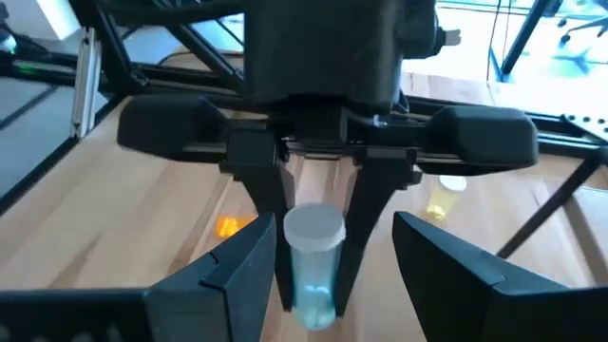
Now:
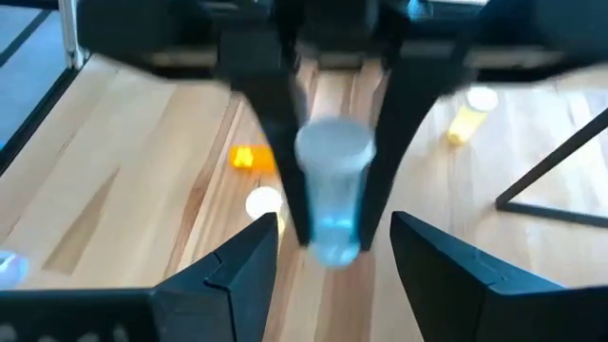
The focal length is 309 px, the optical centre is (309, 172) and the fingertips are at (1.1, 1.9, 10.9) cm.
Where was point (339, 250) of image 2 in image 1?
[318, 314]
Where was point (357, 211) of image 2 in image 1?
[333, 280]
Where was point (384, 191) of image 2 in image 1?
[356, 261]
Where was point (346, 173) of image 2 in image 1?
[323, 250]
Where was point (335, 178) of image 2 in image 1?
[314, 252]
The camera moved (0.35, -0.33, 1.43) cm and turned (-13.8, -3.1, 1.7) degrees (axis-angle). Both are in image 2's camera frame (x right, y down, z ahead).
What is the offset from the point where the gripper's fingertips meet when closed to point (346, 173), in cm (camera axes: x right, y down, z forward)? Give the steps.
Same point in image 1: (323, 250)
Lens distortion: small
Without the rotation = (323, 250) rotated by (13.8, 3.1, -1.7) degrees = (340, 173)
Shift in x = 340 - 346 = -6 px, too small to triangulate
Depth: about 10.3 cm
Right of the camera = (x - centre x) * depth / focal length = (346 - 309) * 10.3 / 309 = 1.2 cm
Down from the camera = (y - centre y) * depth / focal length = (173 - 172) * 10.3 / 309 = 0.0 cm
Offset = (right, down, depth) - fingertips = (1.2, 0.0, 10.3) - (1.1, 1.9, 10.9) = (0.1, -1.9, -0.6) cm
If I closed now, would that point be between the fingertips? no
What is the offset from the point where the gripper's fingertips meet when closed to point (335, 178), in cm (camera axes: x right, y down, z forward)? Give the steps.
Same point in image 1: (314, 252)
Lens distortion: small
Without the rotation = (314, 252) rotated by (13.8, 3.1, -1.7) degrees = (332, 176)
Shift in x = 332 - 335 = -3 px, too small to triangulate
Depth: about 10.5 cm
Right of the camera = (x - centre x) * depth / focal length = (335 - 309) * 10.5 / 309 = 0.9 cm
Down from the camera = (y - centre y) * depth / focal length = (178 - 172) * 10.5 / 309 = 0.2 cm
Offset = (right, down, depth) - fingertips = (0.9, 0.2, 10.5) - (1.1, 1.9, 10.9) = (-0.2, -1.7, -0.4) cm
If I closed now, would that point be between the fingertips? maybe
